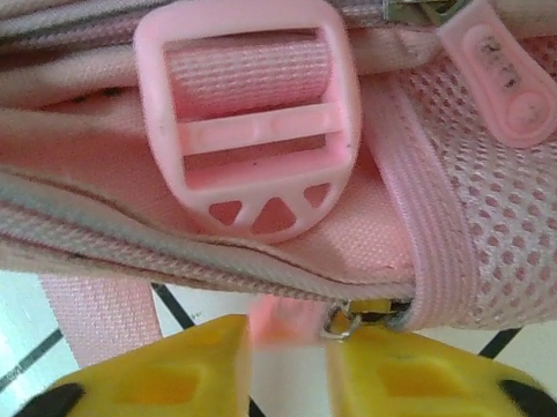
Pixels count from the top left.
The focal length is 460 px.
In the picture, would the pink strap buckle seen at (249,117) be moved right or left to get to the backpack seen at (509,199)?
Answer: right
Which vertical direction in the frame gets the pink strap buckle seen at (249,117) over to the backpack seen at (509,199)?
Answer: down
